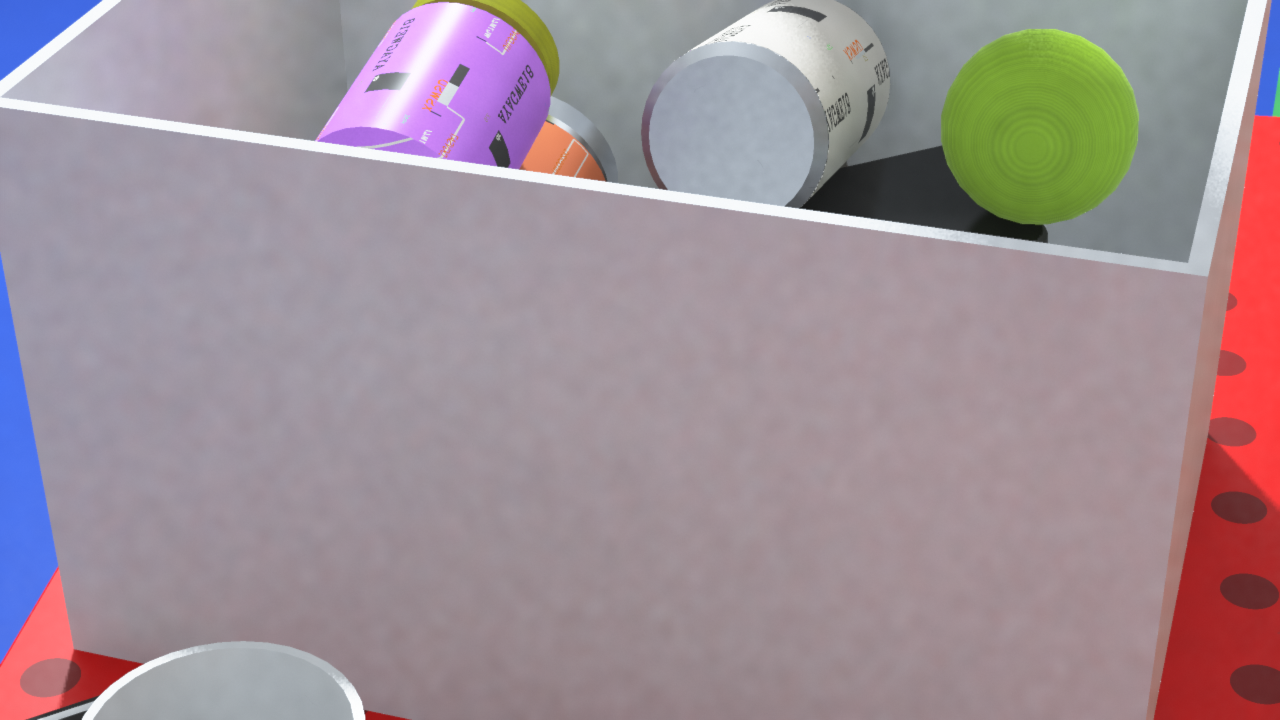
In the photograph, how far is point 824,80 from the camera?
2.572ft

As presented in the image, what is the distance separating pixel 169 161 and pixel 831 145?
0.223 metres

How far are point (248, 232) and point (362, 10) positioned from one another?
0.268 meters

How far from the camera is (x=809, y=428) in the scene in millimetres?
683

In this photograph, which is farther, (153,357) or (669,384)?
(153,357)

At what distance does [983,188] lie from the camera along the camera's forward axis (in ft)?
2.540

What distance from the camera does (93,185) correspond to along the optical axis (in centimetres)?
71.9

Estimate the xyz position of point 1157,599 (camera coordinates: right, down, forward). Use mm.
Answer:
(153, 71, 676)

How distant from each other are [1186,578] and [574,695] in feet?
0.813

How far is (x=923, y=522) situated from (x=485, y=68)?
0.216 meters

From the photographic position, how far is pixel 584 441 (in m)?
0.712

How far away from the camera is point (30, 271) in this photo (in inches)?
29.34

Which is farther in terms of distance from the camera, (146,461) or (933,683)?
(146,461)

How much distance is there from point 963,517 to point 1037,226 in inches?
6.04

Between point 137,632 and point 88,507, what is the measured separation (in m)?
0.054

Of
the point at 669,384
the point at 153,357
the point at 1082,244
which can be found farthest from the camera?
the point at 1082,244

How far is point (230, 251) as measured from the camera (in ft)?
2.347

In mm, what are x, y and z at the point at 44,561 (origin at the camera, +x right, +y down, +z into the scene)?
(-608, 206, 2334)

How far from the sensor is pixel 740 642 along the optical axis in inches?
28.92

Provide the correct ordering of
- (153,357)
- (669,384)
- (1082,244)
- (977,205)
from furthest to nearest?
(1082,244) → (977,205) → (153,357) → (669,384)

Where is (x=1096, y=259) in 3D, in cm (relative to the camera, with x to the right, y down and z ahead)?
(12.5, -2.7, 62.5)

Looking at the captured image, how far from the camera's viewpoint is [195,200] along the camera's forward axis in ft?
2.327
